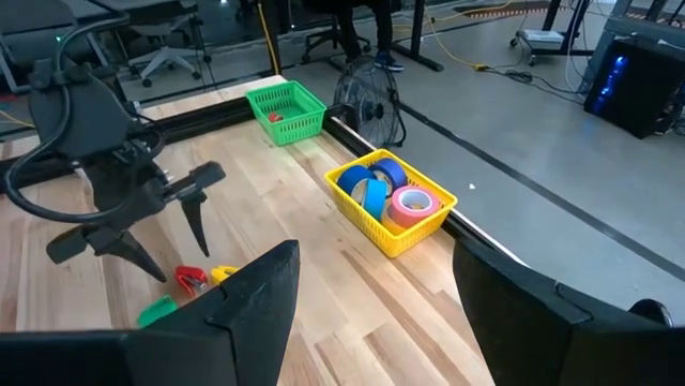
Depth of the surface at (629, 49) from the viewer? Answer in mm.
I'd estimate 2190 mm.
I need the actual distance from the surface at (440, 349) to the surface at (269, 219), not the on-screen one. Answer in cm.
Somewhere around 28.4 cm.
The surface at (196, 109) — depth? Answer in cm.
About 71.5 cm.
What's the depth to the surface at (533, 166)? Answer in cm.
Looks like 203.9 cm.
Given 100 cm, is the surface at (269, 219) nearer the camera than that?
yes
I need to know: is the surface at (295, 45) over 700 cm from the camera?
no
